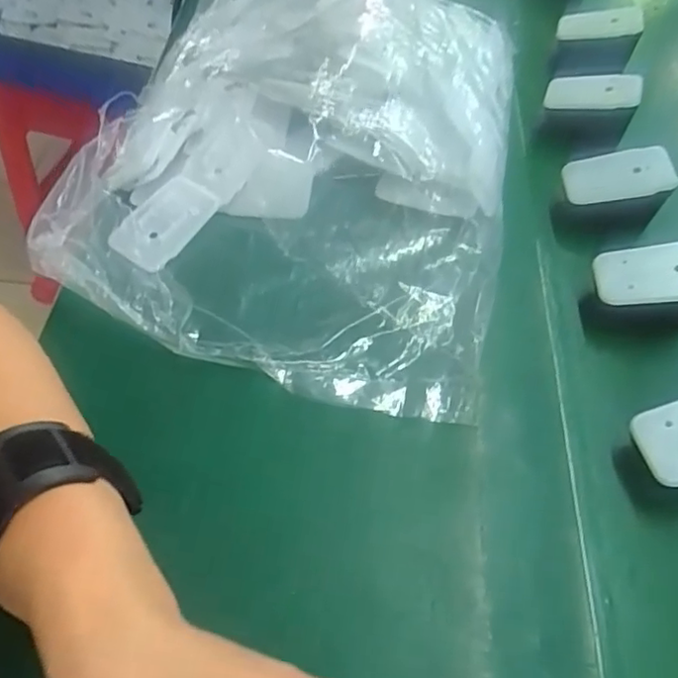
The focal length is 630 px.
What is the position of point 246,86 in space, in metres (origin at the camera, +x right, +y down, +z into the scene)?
(-0.064, -0.175, 0.446)

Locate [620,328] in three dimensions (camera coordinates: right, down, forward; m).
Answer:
(0.177, -0.006, 0.397)

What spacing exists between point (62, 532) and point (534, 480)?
22.7 cm

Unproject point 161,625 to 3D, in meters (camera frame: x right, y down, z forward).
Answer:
(-0.054, 0.087, 0.185)

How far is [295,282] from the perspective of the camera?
39.2 centimetres

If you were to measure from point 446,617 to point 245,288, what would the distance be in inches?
8.63

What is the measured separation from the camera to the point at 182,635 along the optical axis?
0.183 metres

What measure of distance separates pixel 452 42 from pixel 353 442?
0.293m

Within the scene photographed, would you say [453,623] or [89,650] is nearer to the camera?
[89,650]

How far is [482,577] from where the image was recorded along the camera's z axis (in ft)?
0.936

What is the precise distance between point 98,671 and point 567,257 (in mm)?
370

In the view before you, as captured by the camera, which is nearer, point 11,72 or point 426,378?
point 426,378

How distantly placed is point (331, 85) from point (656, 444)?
0.830 ft

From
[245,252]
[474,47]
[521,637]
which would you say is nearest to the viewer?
[521,637]

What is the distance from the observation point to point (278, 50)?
17.46 inches

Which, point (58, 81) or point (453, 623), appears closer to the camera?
point (453, 623)

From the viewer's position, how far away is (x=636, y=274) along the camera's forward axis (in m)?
0.377

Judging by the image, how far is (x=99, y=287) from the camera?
1.137 feet

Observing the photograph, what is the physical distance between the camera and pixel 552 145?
1.579ft

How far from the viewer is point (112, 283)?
0.351 meters

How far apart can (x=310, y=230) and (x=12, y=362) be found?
0.675ft

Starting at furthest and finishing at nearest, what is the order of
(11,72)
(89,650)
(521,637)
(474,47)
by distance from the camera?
(11,72) → (474,47) → (521,637) → (89,650)

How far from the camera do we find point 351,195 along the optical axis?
430 mm
